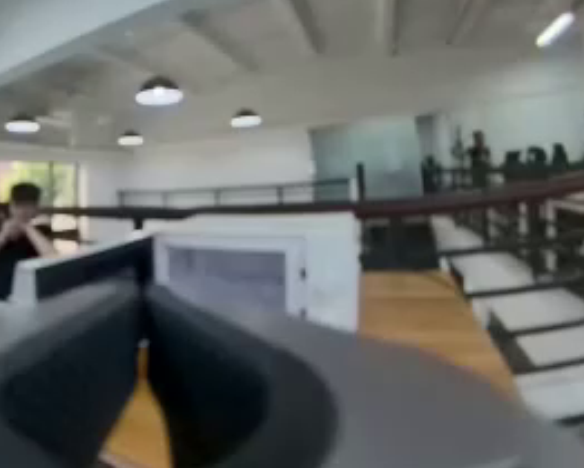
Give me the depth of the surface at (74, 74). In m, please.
4.23 m.
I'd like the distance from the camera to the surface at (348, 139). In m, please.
5.71 m.
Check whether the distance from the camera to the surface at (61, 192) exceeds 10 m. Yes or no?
No.
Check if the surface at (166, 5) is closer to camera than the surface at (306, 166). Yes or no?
Yes.
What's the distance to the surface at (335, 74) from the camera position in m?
5.41 m.
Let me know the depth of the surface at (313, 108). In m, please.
5.50 m.
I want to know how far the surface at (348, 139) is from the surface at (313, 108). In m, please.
0.78 m.
